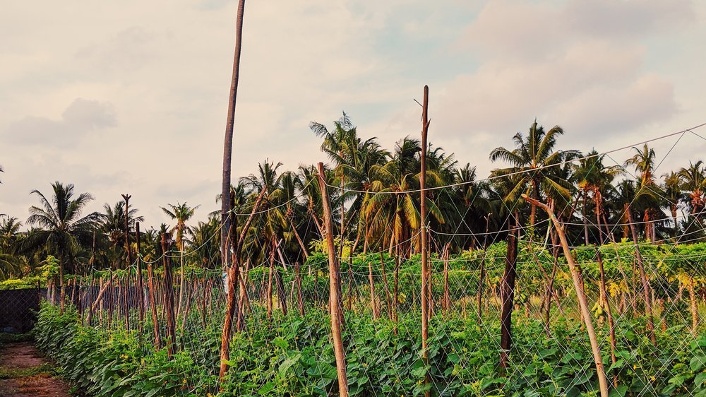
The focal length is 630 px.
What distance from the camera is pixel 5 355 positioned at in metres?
14.8

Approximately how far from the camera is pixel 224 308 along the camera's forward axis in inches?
396

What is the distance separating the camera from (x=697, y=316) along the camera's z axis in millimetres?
10633

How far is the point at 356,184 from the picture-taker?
30719 millimetres

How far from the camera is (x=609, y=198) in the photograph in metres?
42.0

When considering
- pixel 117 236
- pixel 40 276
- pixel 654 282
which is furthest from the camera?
pixel 117 236

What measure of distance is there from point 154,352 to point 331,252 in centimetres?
435

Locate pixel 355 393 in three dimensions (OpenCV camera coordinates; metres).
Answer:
(0.02, 1.70, 5.50)

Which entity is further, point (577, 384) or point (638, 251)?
point (638, 251)

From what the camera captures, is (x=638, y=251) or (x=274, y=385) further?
(x=638, y=251)

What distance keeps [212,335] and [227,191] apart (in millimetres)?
5785

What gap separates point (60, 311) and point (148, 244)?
2773cm

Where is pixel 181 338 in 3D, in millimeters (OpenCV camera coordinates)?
(-2464, 2008, 9016)

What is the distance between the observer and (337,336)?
4438mm

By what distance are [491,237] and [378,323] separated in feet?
111

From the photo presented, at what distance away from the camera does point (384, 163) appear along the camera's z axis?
3344 cm

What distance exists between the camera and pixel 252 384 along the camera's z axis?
17.6 ft

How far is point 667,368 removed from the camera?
4.98 metres

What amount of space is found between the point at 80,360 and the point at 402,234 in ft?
67.8

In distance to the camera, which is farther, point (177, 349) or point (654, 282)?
point (654, 282)

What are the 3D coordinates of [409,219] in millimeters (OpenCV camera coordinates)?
(2380, 883, 26672)

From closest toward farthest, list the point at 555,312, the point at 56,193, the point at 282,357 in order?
the point at 282,357 → the point at 555,312 → the point at 56,193

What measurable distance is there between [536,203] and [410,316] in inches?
127
